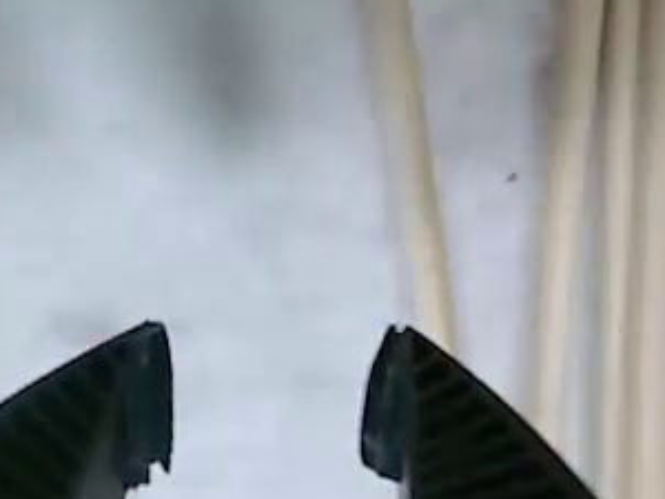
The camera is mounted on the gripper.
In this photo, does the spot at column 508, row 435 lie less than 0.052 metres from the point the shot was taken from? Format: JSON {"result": false}
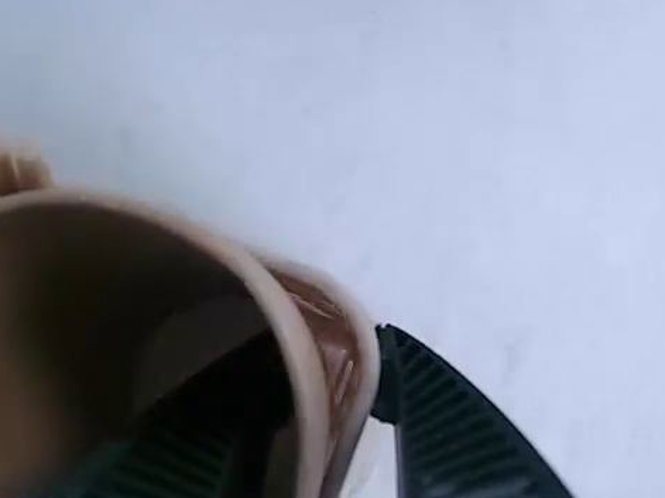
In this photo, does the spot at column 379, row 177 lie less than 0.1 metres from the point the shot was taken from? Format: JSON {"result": false}
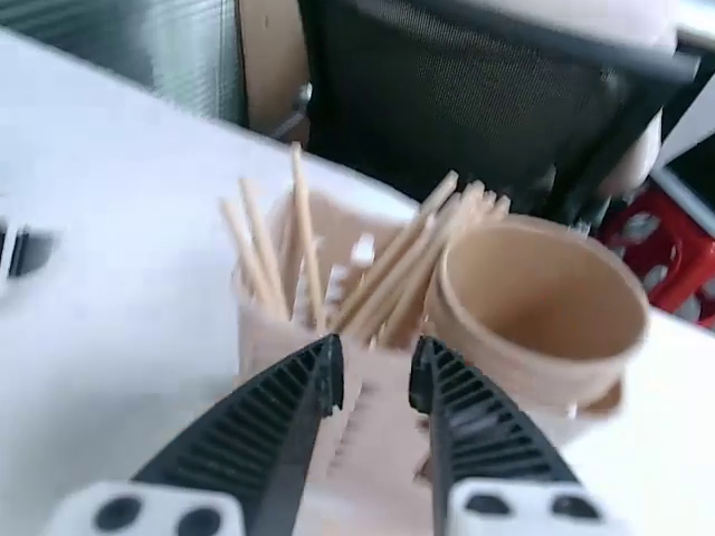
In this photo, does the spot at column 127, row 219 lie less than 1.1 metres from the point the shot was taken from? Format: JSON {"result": true}
